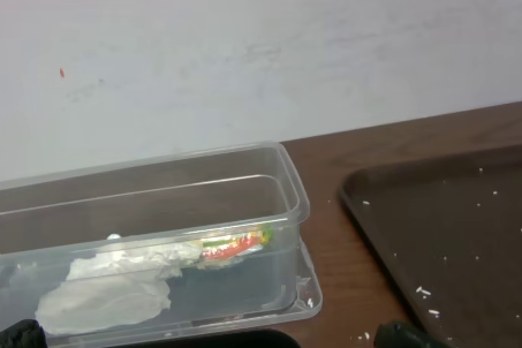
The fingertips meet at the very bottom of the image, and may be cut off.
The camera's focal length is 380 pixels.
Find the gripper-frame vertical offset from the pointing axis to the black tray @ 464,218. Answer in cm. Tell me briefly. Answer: It's 9.9 centimeters down.
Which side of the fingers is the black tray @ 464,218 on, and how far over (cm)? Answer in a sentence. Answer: The lateral shift required before the jaws line up with the black tray @ 464,218 is 25.4 centimeters right.
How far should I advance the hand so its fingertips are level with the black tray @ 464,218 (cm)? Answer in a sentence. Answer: The fingertips would come level with the black tray @ 464,218 after a forward move of 25.7 centimeters.
